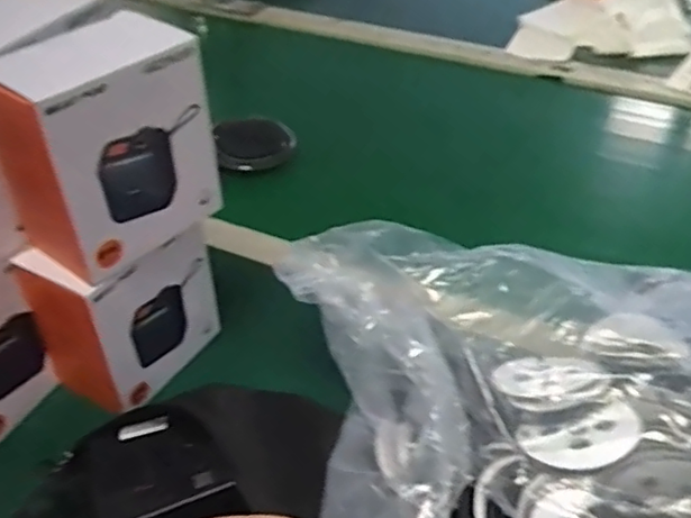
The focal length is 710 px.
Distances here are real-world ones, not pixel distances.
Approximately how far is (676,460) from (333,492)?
6.78 inches

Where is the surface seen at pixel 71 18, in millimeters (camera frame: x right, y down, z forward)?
(-152, -134, 389)

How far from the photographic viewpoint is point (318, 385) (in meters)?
0.55

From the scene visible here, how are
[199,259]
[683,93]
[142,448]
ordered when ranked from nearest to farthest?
[142,448], [199,259], [683,93]

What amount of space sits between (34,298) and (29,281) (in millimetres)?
15

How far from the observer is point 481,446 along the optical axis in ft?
1.23

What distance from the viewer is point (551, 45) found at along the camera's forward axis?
0.89 meters

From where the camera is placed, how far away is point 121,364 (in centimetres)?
43.1

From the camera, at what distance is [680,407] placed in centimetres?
35.5

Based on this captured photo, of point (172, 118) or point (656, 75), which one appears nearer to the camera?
point (172, 118)

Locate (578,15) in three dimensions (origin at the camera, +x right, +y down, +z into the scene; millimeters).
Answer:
(312, -327, 947)

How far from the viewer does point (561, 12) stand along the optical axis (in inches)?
37.78

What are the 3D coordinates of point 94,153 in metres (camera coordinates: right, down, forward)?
(-0.125, -0.053, 0.350)

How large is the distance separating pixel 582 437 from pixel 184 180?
0.26m

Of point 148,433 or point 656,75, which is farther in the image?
point 656,75

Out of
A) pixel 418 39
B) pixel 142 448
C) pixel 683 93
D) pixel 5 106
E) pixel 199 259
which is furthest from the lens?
pixel 418 39

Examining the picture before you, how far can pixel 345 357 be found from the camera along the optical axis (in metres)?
0.41

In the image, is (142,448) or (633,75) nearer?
(142,448)

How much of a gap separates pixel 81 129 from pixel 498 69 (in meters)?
0.64

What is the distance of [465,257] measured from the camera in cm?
42.5

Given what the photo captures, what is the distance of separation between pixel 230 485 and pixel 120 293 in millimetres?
132

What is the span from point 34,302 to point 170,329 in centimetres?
8.5

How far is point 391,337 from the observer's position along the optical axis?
37.0cm
